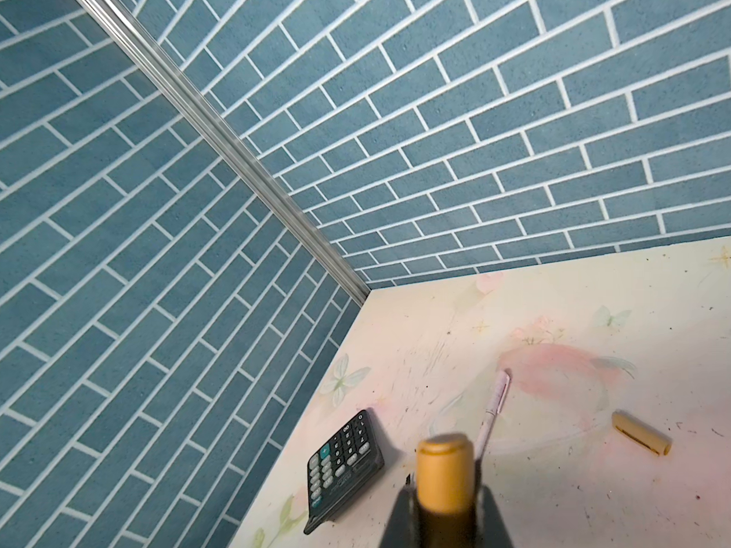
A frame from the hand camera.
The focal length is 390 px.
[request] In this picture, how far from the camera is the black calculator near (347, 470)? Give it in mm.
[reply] Approx. 547 mm.
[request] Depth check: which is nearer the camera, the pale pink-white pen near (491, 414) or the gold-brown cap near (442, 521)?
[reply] The gold-brown cap.
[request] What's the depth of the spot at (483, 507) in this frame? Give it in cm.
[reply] Approx. 7.9 cm.
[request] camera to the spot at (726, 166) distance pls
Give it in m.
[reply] Approx. 0.374 m.
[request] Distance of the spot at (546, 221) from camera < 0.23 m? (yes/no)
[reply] No.
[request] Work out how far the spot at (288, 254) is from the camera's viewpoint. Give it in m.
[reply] Approx. 0.842 m.
